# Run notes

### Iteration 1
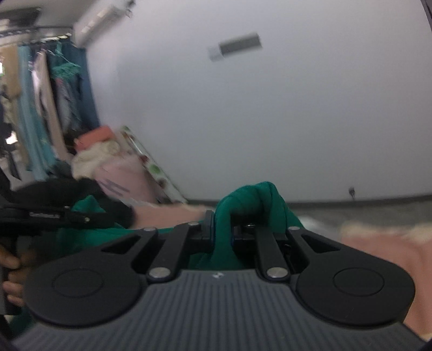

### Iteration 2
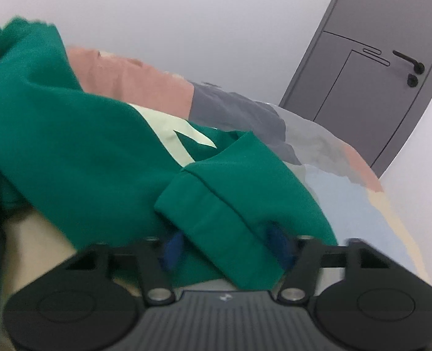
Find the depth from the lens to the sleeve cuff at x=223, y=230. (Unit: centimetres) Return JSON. {"result_cm": 12.4}
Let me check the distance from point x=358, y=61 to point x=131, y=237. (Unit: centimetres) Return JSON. {"result_cm": 101.7}
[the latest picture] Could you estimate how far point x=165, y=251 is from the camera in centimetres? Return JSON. {"result_cm": 9.2}
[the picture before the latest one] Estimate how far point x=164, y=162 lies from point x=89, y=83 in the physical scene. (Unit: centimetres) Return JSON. {"result_cm": 136.2}
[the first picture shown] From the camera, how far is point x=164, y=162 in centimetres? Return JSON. {"result_cm": 169.4}
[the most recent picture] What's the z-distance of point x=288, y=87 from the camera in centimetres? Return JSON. {"result_cm": 119.1}
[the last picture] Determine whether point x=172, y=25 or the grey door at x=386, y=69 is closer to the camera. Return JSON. {"result": "grey door at x=386, y=69"}
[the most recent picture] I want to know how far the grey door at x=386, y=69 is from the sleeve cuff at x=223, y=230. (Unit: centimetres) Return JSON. {"result_cm": 87.4}
